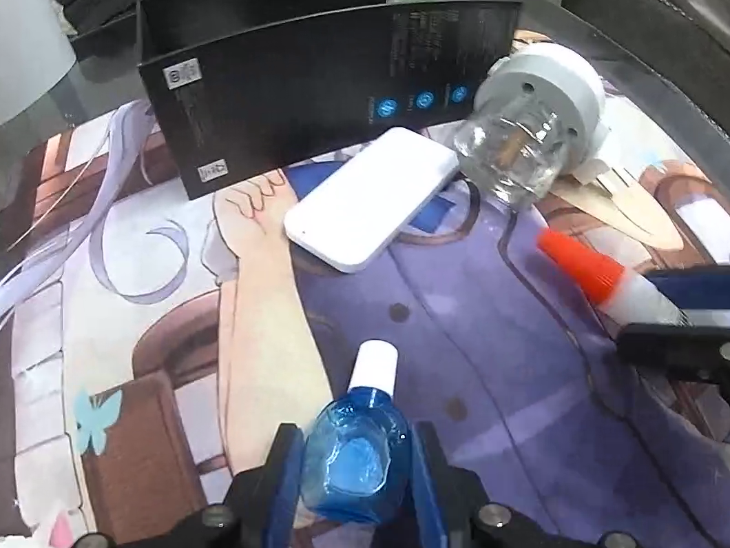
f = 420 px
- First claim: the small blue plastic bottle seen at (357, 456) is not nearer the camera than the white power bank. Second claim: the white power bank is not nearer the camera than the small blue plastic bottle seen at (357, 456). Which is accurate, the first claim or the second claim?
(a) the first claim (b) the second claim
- b
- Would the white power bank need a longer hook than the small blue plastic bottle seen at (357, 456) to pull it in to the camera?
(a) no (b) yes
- b
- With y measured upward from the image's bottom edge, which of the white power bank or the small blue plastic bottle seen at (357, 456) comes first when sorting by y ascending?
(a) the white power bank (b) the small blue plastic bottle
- b
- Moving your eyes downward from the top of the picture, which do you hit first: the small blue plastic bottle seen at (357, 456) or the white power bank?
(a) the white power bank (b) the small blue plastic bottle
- a
